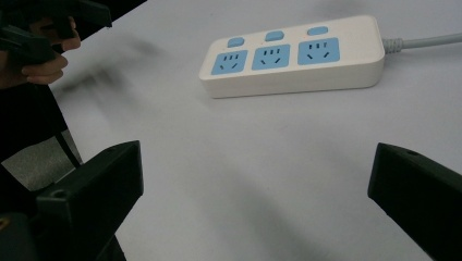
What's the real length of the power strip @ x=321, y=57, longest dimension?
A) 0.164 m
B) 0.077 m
A)
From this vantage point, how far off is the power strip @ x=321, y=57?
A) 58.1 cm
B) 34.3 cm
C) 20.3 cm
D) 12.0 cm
C)
